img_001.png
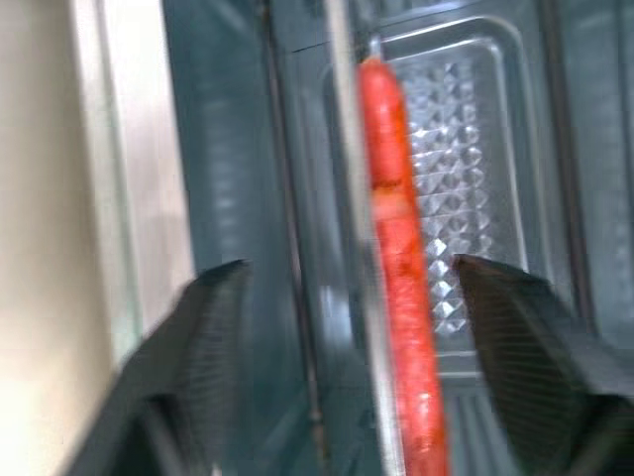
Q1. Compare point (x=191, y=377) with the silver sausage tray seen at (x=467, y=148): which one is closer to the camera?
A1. It looks like point (x=191, y=377) is nearer.

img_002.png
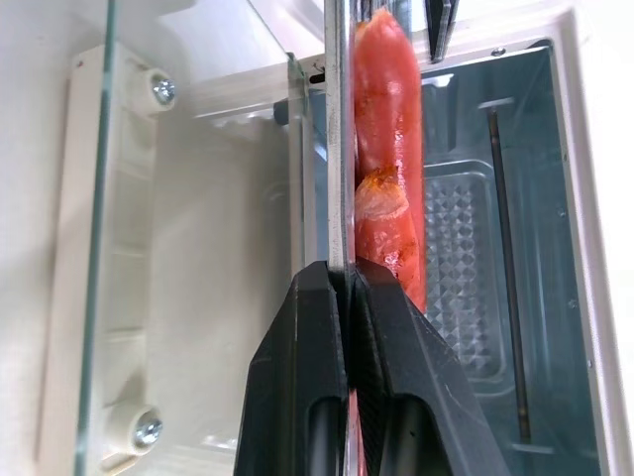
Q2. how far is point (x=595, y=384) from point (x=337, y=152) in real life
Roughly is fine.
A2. ~19 centimetres

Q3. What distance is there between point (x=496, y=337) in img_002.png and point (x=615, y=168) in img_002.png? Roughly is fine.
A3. 18 centimetres

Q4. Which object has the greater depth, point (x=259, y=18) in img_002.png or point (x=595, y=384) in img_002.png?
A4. Point (x=259, y=18) in img_002.png is more distant.

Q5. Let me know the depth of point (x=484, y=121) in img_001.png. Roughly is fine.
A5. Point (x=484, y=121) in img_001.png sits about 37 centimetres away.

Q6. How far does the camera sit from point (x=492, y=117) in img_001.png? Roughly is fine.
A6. Estimated at 37 centimetres.

